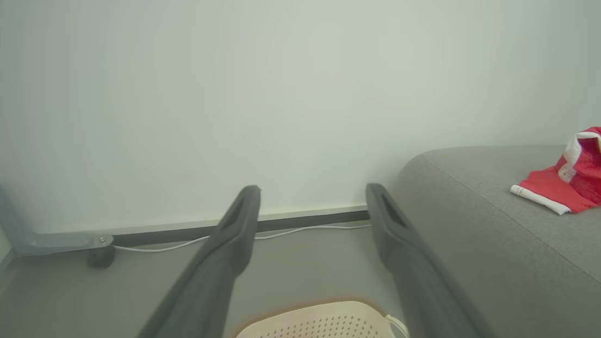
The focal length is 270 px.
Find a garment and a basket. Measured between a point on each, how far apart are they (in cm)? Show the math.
Garment: pixel (590, 170), depth ≈ 46.2 cm
Basket: pixel (317, 319), depth ≈ 50.4 cm
Gap in the image plane ≈ 57.2 cm
Depth gap = 50.4 - 46.2 = 4.2 cm
Total distance = √(gap in the image plane² + depth gap²) = √(57.2² + 4.2²) = 57.4 cm
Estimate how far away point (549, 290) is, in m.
0.396
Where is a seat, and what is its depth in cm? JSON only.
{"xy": [514, 247], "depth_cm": 45.3}
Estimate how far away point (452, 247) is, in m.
0.567
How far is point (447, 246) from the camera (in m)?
0.580
